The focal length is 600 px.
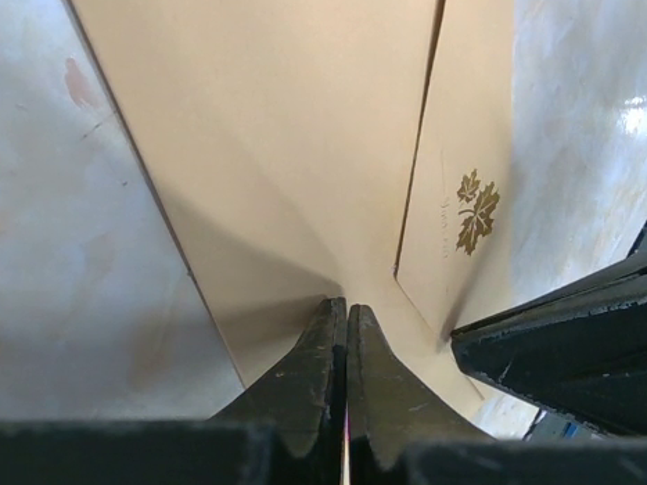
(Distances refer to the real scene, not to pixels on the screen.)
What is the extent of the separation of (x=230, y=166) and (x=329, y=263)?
0.041 meters

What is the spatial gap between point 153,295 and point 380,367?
1.73 inches

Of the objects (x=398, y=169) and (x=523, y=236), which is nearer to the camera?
(x=398, y=169)

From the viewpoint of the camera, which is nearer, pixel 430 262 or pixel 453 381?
pixel 430 262

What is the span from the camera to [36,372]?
3.95 inches

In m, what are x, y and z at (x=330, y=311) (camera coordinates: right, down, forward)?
(0.002, 0.015, 0.135)

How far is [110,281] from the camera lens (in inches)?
4.09

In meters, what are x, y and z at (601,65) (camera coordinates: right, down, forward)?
(0.103, -0.066, 0.218)

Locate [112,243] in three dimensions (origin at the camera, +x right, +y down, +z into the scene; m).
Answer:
(-0.035, 0.000, 0.101)

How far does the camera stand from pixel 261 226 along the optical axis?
0.405 ft

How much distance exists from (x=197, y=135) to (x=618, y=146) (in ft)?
0.726

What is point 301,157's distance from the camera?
0.409 feet

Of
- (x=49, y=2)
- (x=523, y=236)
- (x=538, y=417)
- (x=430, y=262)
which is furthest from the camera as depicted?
(x=538, y=417)

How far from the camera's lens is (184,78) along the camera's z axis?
10.0 centimetres

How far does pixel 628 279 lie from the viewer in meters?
0.181

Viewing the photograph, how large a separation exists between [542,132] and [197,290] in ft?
0.455

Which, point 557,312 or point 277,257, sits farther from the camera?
point 557,312

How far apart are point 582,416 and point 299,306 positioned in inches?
4.10

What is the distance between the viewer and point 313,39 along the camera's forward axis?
11.6 cm

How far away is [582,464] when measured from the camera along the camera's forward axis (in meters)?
0.032

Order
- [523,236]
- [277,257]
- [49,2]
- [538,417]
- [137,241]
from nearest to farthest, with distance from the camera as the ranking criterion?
1. [49,2]
2. [137,241]
3. [277,257]
4. [523,236]
5. [538,417]

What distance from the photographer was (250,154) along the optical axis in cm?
11.5
